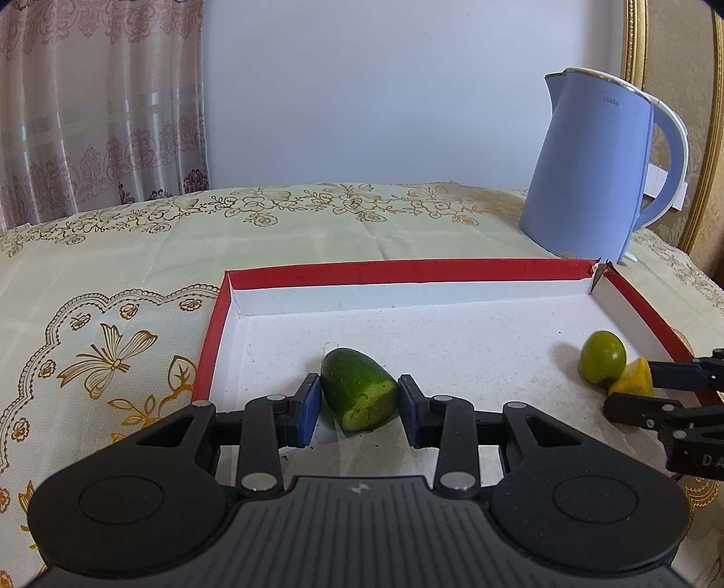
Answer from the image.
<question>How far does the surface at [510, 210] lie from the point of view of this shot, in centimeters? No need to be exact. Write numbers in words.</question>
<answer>Forty-five centimetres.</answer>
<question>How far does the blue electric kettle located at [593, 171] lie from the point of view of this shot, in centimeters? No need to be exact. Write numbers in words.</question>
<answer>Twenty-nine centimetres.</answer>
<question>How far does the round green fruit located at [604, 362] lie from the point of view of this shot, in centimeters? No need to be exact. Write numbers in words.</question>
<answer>Seventeen centimetres.</answer>
